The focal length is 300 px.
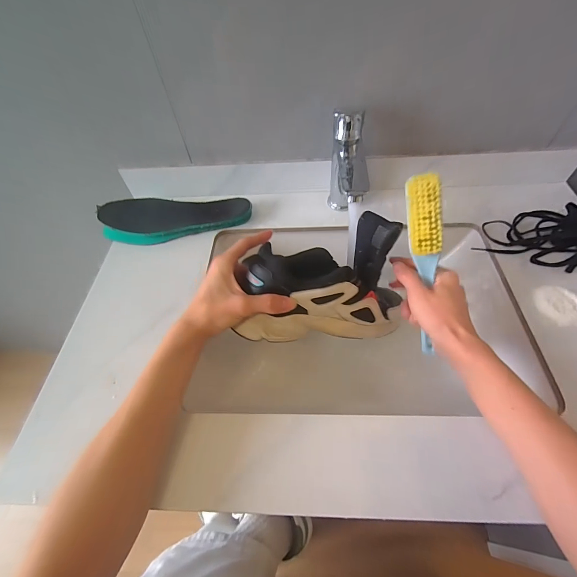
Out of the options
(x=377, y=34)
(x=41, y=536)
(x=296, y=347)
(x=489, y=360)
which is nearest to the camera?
(x=41, y=536)

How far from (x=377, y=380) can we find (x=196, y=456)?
0.299 meters

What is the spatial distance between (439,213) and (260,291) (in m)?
0.222

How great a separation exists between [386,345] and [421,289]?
16.2 centimetres

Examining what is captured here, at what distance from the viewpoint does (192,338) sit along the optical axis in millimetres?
332

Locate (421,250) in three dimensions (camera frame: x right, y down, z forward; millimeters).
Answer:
(155, -44, 352)

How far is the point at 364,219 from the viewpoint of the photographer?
0.438 metres

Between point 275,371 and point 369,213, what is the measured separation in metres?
0.281

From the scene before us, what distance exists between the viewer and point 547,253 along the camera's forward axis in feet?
1.443

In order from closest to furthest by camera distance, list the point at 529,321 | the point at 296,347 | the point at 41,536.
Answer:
the point at 41,536 < the point at 529,321 < the point at 296,347

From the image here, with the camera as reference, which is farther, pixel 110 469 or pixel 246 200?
pixel 246 200

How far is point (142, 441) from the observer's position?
0.966 ft

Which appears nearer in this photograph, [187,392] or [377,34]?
[187,392]

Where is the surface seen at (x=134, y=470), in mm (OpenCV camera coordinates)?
(-146, 173, 286)

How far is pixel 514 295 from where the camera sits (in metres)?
0.417

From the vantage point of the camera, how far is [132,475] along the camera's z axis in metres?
0.284

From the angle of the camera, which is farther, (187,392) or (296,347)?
(296,347)

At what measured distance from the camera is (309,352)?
50.2 centimetres

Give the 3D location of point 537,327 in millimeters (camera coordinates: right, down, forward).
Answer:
(314, 49, 381)

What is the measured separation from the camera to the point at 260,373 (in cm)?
46.7

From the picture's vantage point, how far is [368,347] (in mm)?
503

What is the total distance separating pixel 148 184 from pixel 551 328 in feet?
2.192

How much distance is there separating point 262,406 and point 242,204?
1.095 ft
